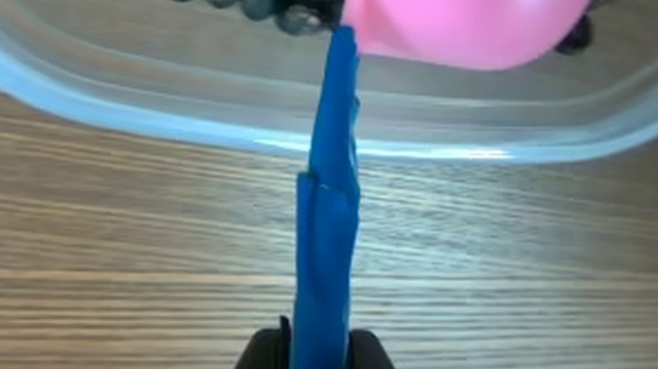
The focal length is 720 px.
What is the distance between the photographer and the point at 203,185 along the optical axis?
219 millimetres

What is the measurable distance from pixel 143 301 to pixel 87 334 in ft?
0.07

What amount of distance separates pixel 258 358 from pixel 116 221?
0.14 meters

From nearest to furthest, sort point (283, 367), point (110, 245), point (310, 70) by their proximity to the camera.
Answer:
point (283, 367) → point (310, 70) → point (110, 245)

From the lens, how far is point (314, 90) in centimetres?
20.8

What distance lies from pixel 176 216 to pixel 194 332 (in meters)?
0.05

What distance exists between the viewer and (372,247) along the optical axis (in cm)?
25.5

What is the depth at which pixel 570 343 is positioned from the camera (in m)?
0.33

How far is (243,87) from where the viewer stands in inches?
7.94

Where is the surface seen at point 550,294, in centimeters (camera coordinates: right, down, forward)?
(8.9, 4.4, 30.0)

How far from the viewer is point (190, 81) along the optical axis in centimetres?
19.6

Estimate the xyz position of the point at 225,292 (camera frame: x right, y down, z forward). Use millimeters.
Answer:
(-35, 36, 249)

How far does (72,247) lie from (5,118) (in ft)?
0.16

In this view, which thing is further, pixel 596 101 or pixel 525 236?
pixel 525 236

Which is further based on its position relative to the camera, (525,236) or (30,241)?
(525,236)

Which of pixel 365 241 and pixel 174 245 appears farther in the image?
pixel 365 241

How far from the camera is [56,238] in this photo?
0.708 feet

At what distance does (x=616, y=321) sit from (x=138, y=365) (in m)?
0.20

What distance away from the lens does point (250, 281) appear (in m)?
0.25

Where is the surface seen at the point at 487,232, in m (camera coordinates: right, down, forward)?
(0.058, 0.017, 0.266)

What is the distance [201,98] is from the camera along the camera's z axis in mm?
201

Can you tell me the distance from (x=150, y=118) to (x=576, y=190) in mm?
192

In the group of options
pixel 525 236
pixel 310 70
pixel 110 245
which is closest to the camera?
pixel 310 70
